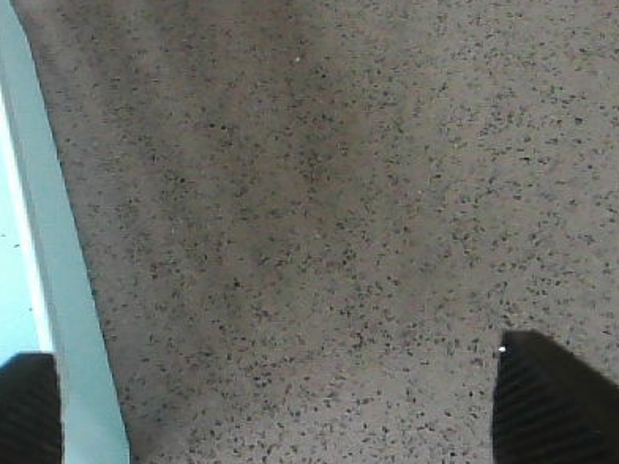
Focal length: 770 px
Question: What's the distance from my viewpoint to the point at (605, 401)?
[1] 58 mm [2] 91 mm
Answer: 2

Question: Which is farther from the spot the photo was taken from, the point at (242, 310) or the point at (33, 27)?
[1] the point at (33, 27) [2] the point at (242, 310)
Answer: 1

Question: What's the camera's distance to the point at (381, 452)?
[1] 315 mm [2] 164 mm [3] 86 mm
Answer: 1

Question: In this picture, how far from the camera is the point at (423, 63)?
[1] 696 mm [2] 1148 mm [3] 422 mm
Answer: 3

